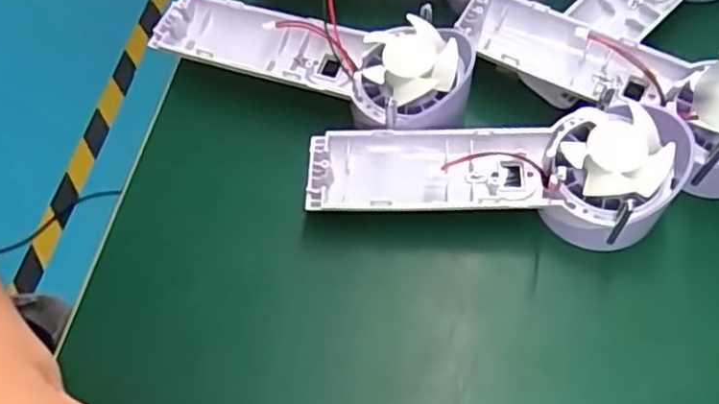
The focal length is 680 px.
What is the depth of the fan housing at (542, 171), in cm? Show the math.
Edges: (304, 207), (693, 166)
Actual span ≈ 19.2 cm
Span in the image = √((693 - 304)² + (207 - 166)²) = 391 px
Distance from the camera = focal length · actual span / span in the image = 680 · 19.2 / 391 = 33.4 cm
